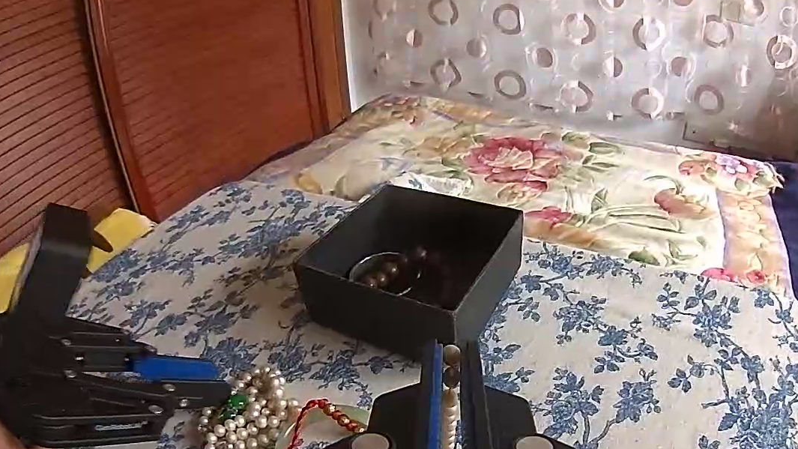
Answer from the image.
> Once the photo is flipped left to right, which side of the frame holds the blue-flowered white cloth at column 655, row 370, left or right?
left
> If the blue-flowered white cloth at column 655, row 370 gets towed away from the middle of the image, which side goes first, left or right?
right
